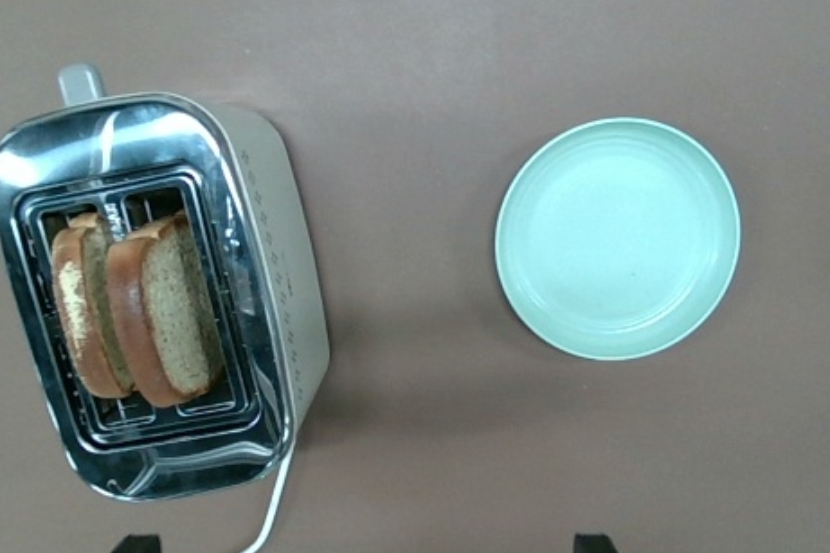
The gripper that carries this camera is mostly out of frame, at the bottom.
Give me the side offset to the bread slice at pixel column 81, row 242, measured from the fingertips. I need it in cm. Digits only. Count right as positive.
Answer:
-17.2
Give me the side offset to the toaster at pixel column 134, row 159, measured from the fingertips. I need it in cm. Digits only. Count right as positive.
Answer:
-15.1
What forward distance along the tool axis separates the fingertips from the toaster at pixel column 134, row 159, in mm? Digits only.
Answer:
245
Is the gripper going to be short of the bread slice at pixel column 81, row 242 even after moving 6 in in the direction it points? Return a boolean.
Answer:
True
